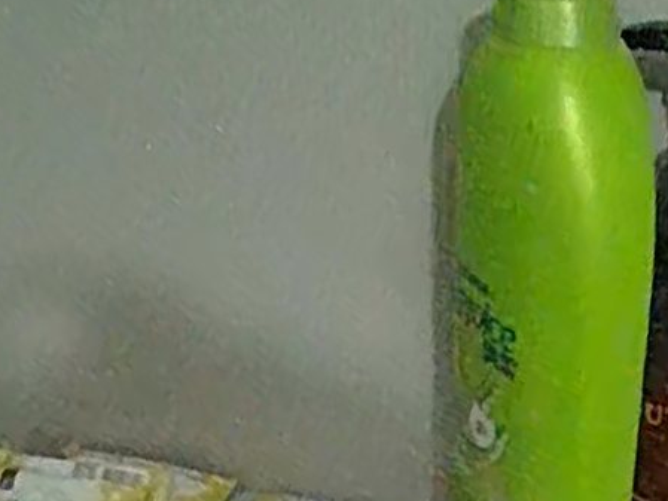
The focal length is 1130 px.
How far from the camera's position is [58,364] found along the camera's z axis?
490mm

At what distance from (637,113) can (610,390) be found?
0.074m

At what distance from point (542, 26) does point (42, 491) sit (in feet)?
0.834

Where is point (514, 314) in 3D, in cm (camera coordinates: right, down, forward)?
(4.9, 1.7, 30.4)

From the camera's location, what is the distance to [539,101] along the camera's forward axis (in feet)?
0.944

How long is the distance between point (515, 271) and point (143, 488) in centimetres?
18.2

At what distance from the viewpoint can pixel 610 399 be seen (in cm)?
30.1

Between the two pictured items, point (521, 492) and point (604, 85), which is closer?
point (604, 85)

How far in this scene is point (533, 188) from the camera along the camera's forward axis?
293 mm

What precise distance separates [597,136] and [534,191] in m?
0.021

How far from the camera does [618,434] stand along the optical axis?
306mm

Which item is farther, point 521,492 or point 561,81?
point 521,492

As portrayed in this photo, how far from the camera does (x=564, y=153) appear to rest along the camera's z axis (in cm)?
28.7

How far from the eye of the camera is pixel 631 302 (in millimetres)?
295

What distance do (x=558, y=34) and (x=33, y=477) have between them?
259mm

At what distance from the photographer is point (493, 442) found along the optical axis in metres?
0.329

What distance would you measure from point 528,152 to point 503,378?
6.6 cm

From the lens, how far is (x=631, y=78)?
0.291 metres

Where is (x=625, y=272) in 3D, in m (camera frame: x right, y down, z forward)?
(0.077, 0.006, 0.293)

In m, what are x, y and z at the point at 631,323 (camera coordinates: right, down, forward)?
(0.079, 0.019, 0.296)
